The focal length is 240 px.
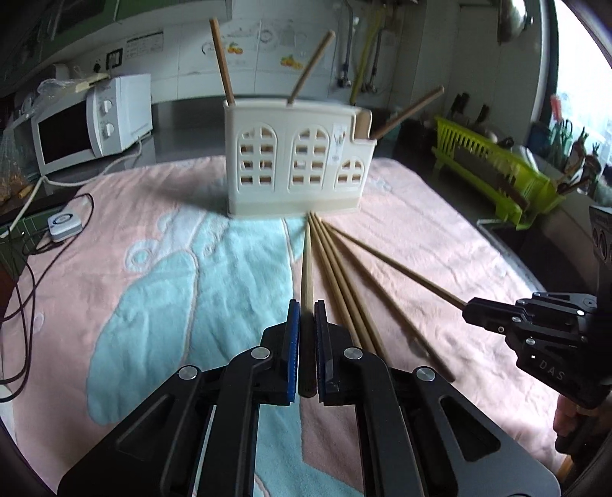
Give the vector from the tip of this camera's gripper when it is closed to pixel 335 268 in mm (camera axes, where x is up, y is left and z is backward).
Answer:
(14, -27, -109)

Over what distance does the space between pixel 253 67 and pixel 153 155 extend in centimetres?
58.6

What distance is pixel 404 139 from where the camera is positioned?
929 mm

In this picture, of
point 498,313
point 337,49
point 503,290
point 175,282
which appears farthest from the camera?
point 337,49

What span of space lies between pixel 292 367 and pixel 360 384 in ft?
0.082

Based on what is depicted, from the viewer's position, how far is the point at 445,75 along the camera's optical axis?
0.765 m

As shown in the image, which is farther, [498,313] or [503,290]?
[503,290]

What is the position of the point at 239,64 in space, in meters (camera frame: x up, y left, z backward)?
(0.745, 0.282, -0.714)

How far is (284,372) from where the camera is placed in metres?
0.074

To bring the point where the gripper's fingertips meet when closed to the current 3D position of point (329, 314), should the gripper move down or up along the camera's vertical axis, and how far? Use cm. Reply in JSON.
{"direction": "down", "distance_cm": 2.4}

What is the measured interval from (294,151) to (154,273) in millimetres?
203

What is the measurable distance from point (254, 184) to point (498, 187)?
62.4 cm

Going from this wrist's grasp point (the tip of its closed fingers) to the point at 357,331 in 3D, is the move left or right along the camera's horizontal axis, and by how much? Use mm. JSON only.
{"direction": "right", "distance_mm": 40}

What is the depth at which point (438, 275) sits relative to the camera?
0.257m

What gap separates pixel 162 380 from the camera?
0.426ft

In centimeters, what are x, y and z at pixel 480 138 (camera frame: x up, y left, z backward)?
(31.4, -49.7, -49.5)

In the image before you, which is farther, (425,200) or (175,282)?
(425,200)

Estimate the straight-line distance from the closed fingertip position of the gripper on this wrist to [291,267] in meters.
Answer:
0.111

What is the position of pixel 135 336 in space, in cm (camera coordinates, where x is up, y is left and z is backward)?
(-7.5, 14.6, -14.9)

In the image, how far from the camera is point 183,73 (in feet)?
2.158

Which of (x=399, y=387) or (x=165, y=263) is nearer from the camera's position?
(x=399, y=387)

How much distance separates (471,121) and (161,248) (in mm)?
1190

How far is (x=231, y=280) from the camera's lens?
215 mm

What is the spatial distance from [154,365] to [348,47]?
1174mm

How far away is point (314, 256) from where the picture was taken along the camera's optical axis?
25.5cm

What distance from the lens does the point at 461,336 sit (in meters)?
0.191

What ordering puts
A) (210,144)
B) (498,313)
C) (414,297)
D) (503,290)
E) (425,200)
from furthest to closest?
(210,144) → (425,200) → (503,290) → (414,297) → (498,313)
